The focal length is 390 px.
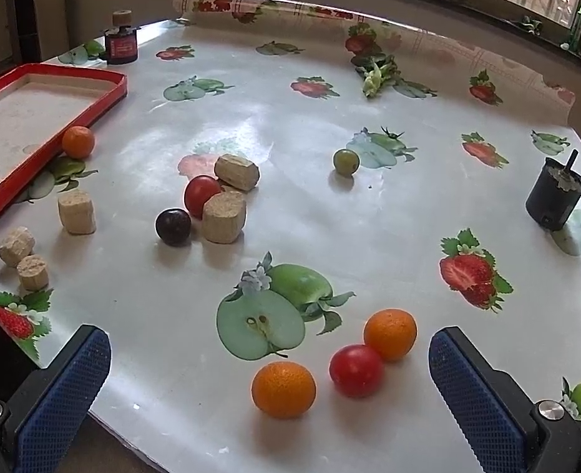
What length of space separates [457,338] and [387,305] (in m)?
0.18

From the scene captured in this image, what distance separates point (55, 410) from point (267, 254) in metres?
0.23

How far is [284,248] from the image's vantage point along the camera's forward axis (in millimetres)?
306

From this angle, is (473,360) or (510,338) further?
(510,338)

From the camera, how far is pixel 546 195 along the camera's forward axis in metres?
0.36

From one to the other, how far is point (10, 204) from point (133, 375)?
0.726 feet

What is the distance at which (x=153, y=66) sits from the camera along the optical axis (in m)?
0.56

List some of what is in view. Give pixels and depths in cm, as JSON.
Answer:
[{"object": "dark plum", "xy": [173, 227], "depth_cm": 28.1}, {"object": "red-rimmed tray", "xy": [107, 97], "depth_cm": 41.3}, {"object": "orange", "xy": [78, 140], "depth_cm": 34.1}, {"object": "red tomato", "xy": [202, 193], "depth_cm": 30.5}, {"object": "green fruit", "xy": [347, 161], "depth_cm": 37.9}, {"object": "black cup", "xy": [555, 193], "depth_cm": 35.1}]

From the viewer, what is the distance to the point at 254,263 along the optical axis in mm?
291

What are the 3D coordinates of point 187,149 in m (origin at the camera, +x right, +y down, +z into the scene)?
(-0.108, -0.091, 0.388)

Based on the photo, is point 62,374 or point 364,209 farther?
point 364,209

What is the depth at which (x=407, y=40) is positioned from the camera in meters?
0.67

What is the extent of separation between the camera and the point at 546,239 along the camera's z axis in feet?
1.19

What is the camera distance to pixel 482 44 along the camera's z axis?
3.858 ft

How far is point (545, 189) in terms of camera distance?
1.191 feet

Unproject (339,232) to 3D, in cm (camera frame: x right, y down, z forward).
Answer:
(4.2, -0.4, 32.8)

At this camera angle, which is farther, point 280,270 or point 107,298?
point 280,270

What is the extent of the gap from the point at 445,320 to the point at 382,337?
0.243ft
